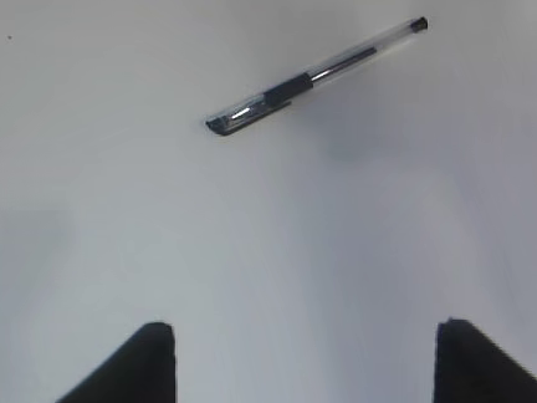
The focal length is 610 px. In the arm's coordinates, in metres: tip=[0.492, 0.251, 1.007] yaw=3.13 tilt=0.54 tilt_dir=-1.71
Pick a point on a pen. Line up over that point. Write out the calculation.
Pen: pixel (225, 123)
Where the gripper would land: (266, 325)
Offset right in the picture ≈ -0.027 m
Offset up in the picture ≈ 0.118 m
Picture right, in the arm's axes = (cos(yaw), sin(yaw)) = (cos(3.13), sin(3.13)) = (-1.000, 0.012)
Picture up, in the arm's axes = (-sin(yaw), cos(yaw)) = (-0.012, -1.000)
Move = offset right × picture right + offset up × picture up = -0.027 × (-1.000, 0.012) + 0.118 × (-0.012, -1.000) = (0.026, -0.118) m
Goal = tip + move = (0.492, 0.251) + (0.026, -0.118) = (0.518, 0.133) m
Distance to move = √(0.026² + (-0.118)²) = 0.121 m
Lined up to begin with (within 0.02 m)? 0.121 ≥ 0.02, so no
